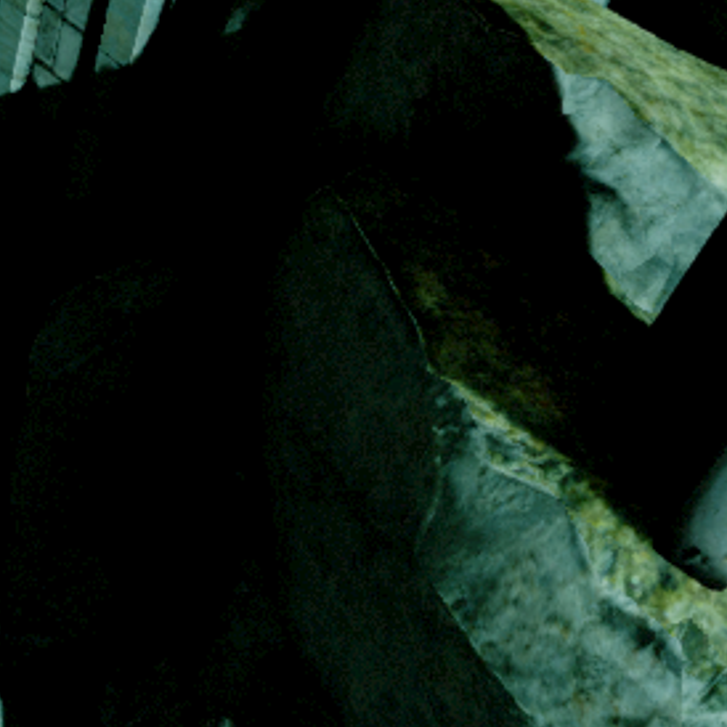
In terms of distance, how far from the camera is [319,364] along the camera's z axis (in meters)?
2.96

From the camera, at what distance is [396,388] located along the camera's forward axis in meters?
2.57

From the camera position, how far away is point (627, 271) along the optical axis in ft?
10.3

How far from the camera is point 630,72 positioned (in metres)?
3.22

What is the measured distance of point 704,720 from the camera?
1.91 m

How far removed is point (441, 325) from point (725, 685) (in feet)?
3.86

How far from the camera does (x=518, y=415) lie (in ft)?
7.63

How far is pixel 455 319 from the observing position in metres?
2.62

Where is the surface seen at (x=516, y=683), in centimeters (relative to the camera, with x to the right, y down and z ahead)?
(37, 71, 216)

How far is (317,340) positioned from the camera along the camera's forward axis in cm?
299

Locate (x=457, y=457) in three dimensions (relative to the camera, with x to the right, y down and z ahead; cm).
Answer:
(26, 23, 232)

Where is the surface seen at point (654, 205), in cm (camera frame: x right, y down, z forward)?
(111, -60, 307)

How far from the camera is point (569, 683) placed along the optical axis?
6.78ft
